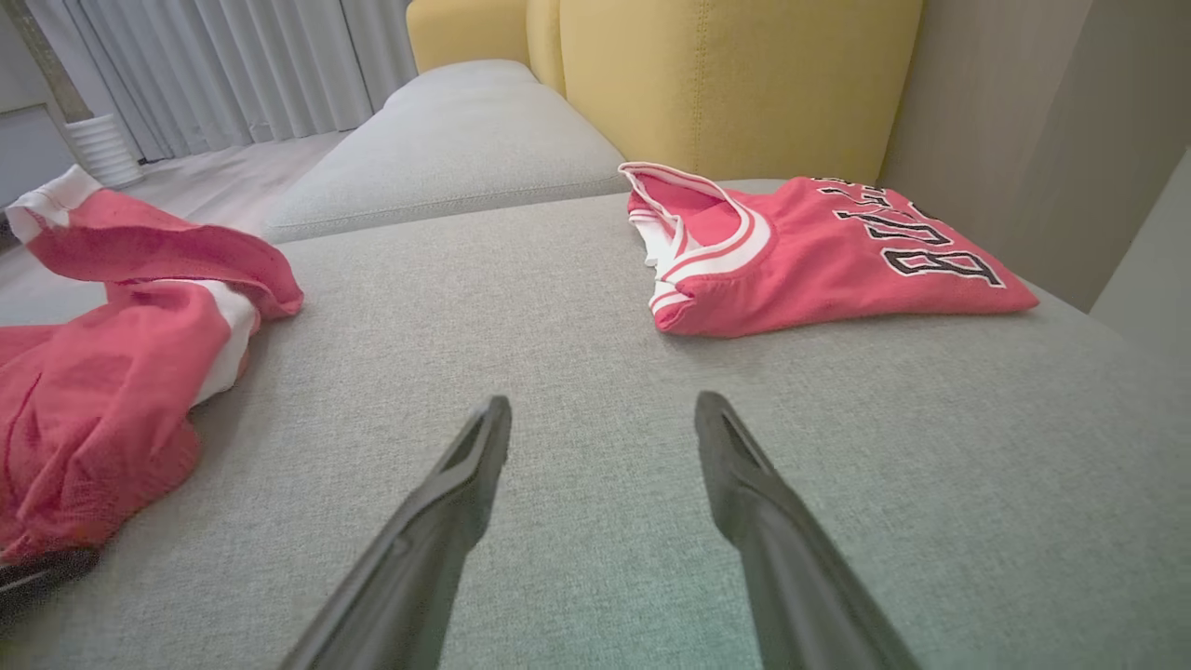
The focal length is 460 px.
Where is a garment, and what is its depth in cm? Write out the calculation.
Position in the image: (821, 252)
Opposite edges: (646, 247), (1018, 279)
Apparent size = sqrt((1018 - 646)^2 + (279 - 247)^2) = 373 px
True size: about 22.3 cm
Distance from the camera = focal length * true size / apparent size = 460 * 22.3 / 373 = 27.5 cm
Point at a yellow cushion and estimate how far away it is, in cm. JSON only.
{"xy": [738, 89], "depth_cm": 54.5}
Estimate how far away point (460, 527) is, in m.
0.079
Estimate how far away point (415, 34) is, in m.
2.409
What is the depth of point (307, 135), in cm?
327.6
